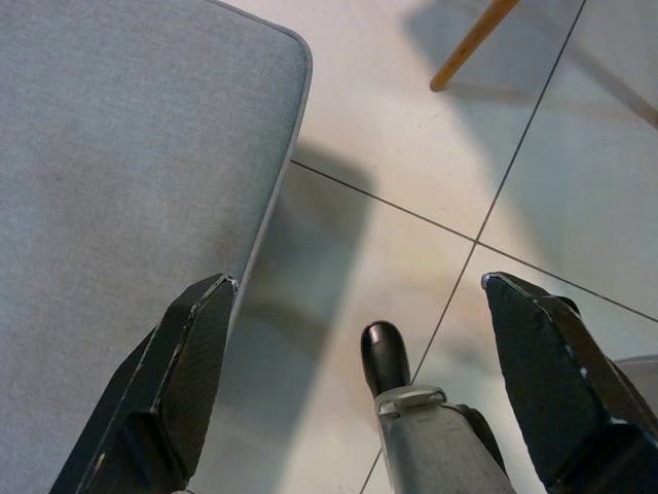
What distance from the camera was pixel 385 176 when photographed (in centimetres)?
71.4

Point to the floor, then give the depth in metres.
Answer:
(432, 184), 0.706 metres

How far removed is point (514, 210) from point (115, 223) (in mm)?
604

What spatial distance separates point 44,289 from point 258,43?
0.259 meters

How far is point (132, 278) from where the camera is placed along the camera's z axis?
10.90 inches

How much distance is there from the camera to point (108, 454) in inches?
2.48

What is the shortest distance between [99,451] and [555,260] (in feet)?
2.383

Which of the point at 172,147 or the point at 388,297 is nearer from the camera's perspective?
the point at 172,147

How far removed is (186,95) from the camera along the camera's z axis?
34.1cm

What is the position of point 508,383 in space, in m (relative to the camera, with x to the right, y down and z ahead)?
(0.042, 0.033, 0.099)

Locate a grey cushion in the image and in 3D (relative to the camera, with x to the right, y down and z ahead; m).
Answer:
[124, 153], at (-0.155, -0.069, 0.312)

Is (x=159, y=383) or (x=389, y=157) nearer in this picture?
(x=159, y=383)

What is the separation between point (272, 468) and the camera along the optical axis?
668mm

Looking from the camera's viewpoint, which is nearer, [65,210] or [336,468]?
[65,210]

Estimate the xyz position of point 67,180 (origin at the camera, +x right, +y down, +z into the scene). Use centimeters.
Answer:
(-18.8, -4.6, 29.6)

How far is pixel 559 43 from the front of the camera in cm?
71.4

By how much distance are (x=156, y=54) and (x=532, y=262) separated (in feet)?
1.975

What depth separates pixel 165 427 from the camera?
0.232 ft

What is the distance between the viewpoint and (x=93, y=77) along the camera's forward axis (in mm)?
337
